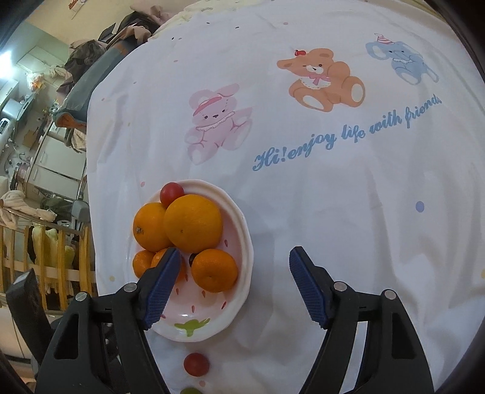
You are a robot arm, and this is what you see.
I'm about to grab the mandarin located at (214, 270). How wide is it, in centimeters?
4.5 cm
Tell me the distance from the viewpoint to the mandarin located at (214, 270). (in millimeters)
160 mm
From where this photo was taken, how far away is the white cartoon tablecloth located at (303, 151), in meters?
0.178 m
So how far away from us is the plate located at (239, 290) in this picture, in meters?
0.159 m
